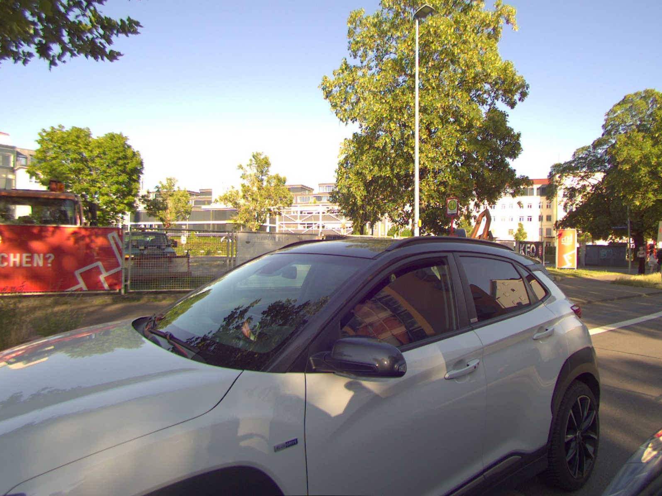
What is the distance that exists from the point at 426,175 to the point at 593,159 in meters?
27.7

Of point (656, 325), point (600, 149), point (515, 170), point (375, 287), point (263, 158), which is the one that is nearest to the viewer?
point (375, 287)

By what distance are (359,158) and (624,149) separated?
13.7 metres

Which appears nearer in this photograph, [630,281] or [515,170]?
[515,170]

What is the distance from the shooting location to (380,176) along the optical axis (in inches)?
731

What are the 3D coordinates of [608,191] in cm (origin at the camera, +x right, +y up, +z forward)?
(2819, 556, 4221)

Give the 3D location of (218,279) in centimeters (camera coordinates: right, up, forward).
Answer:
(-71, -19, 258)

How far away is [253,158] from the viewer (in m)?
31.2

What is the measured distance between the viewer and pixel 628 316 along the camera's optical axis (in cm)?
972

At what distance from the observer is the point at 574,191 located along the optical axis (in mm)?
39450

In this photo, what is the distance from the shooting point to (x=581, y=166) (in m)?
39.0

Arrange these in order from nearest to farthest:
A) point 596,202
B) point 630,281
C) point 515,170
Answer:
point 515,170
point 630,281
point 596,202

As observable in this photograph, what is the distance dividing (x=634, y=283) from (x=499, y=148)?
898cm

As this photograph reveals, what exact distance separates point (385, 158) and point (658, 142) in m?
14.2

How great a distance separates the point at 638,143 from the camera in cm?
2112

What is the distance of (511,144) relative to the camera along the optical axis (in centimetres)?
1539

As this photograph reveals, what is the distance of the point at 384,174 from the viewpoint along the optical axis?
16420 millimetres

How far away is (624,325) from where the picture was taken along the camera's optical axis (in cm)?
857

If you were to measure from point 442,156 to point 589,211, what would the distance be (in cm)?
3025

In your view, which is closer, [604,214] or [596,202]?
[604,214]

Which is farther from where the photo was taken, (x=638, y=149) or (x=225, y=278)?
(x=638, y=149)

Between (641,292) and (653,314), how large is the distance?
6.08 meters

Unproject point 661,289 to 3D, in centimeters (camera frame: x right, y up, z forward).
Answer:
(1310, -158, 1658)
